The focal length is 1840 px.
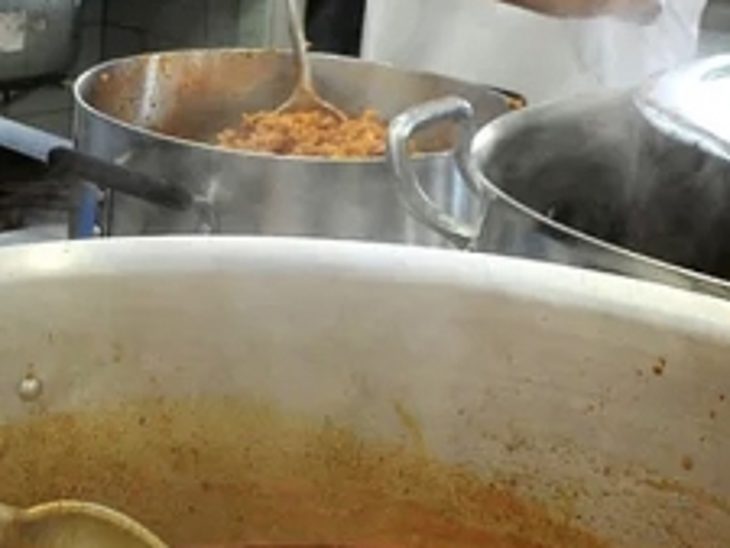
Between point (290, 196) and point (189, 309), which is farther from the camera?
point (290, 196)

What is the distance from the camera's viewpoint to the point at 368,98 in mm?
2289

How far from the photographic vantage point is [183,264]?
1342 mm

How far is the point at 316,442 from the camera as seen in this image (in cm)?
149

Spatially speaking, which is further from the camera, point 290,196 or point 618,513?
point 290,196

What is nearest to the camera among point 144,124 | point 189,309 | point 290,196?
point 189,309

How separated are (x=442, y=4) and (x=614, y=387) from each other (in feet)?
4.27

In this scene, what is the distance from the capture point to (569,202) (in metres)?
1.83

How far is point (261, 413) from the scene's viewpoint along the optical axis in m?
1.47

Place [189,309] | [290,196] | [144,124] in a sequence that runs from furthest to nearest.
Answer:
[144,124]
[290,196]
[189,309]

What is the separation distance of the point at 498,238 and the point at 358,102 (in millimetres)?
868

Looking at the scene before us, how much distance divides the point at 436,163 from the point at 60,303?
0.57 meters

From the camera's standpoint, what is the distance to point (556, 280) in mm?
1363

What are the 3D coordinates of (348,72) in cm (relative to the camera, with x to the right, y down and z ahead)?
(-2, -25, 230)

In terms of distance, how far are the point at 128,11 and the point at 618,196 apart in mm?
3593

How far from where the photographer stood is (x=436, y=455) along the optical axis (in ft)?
4.89

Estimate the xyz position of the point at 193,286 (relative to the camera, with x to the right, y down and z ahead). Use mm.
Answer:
(-127, 9, 1357)

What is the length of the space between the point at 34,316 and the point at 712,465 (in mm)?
517

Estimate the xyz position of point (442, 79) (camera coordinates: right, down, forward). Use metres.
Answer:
(0.09, -0.23, 2.22)

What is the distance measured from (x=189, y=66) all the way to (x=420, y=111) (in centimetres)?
76

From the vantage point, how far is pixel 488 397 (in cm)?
144

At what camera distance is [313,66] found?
231cm
